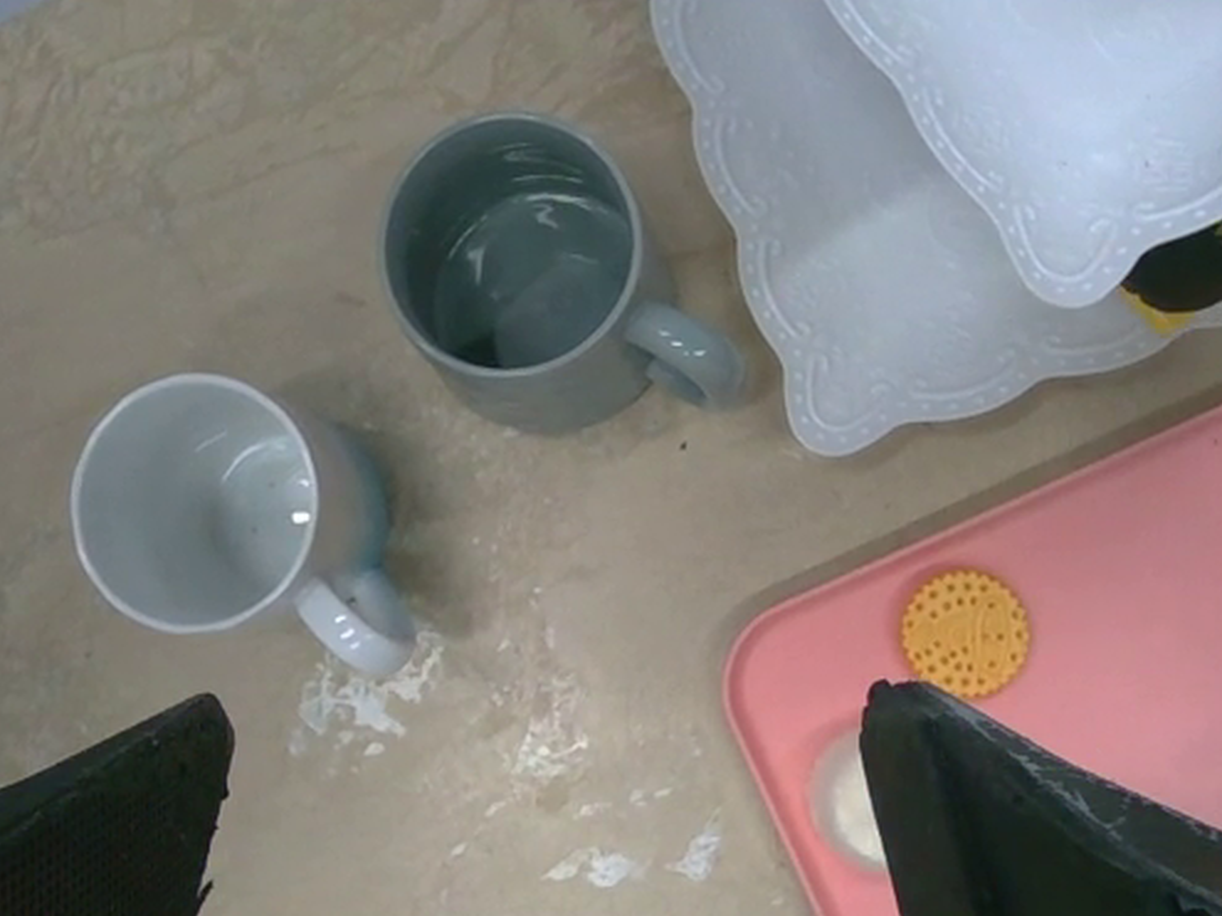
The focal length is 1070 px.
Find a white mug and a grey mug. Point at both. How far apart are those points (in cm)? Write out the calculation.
White mug: pixel (228, 492), depth ≈ 43.5 cm
Grey mug: pixel (527, 270), depth ≈ 42.4 cm
Gap across the image ≈ 15.2 cm
Depth gap = 43.5 − 42.4 = 1.1 cm
Distance = √(gap across the image² + depth gap²) = √(15.2² + 1.1²) = 15.2 cm
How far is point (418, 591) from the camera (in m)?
0.431
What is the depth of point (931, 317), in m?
0.410
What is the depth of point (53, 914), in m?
0.099
